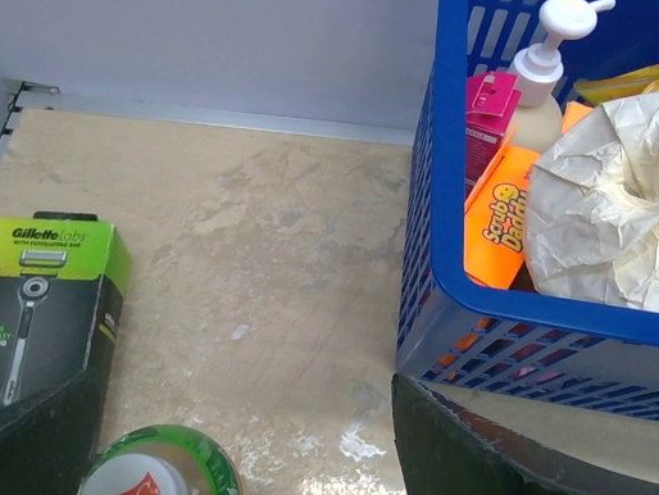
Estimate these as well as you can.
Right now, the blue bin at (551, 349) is 185 mm from the gripper tips.
